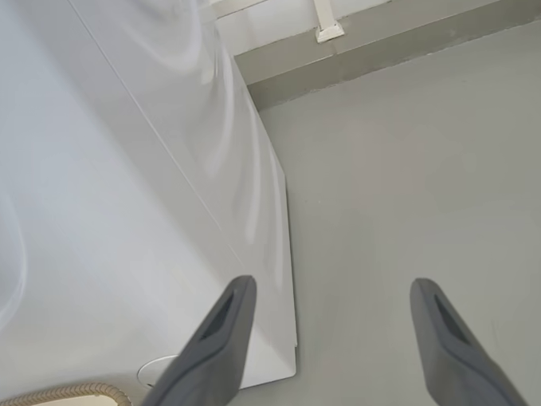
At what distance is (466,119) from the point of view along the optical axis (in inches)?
25.40

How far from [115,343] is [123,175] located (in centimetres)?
19.6

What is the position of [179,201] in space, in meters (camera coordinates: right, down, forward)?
(-0.064, -0.001, 0.292)

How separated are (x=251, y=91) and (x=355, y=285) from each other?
567 millimetres

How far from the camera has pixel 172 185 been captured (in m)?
0.289

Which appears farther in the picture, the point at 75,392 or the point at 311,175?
the point at 311,175

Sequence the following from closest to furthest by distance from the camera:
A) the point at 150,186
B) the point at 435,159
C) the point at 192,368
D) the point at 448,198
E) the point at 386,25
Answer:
the point at 192,368 → the point at 150,186 → the point at 448,198 → the point at 435,159 → the point at 386,25

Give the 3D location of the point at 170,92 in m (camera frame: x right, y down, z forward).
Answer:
(-0.079, -0.089, 0.332)

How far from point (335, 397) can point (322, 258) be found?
7.84 inches

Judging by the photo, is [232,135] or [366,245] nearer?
[232,135]

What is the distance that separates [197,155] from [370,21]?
30.14 inches

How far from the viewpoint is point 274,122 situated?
35.90 inches

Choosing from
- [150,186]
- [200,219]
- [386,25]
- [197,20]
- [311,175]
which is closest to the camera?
[150,186]

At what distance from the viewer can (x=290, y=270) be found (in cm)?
53.3

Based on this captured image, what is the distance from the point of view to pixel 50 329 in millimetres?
354

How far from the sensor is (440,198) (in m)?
0.544

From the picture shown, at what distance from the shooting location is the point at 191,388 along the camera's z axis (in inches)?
2.70

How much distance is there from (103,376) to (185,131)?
0.870 feet

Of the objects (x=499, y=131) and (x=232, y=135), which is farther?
(x=499, y=131)

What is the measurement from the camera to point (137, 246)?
0.952 feet

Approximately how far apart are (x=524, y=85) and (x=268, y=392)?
0.652 meters

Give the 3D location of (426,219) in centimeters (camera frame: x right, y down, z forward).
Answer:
(21.7, 2.3, 52.6)

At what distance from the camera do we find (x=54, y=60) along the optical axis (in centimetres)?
21.2
